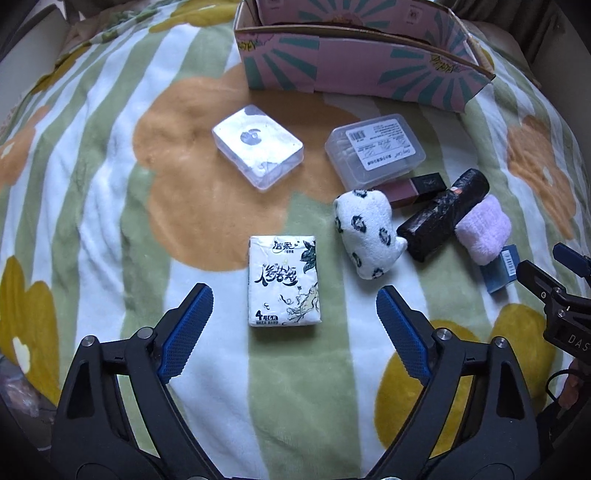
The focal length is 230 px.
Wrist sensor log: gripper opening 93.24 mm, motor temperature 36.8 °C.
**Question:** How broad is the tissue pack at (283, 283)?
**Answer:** about 4.5 cm

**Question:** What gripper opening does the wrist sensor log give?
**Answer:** The gripper opening is 93.24 mm.

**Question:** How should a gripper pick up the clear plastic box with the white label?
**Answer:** Grip its sides gently, without crushing it

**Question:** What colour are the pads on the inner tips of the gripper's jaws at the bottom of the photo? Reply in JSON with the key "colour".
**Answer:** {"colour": "blue"}

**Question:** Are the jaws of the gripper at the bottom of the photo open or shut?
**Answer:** Open

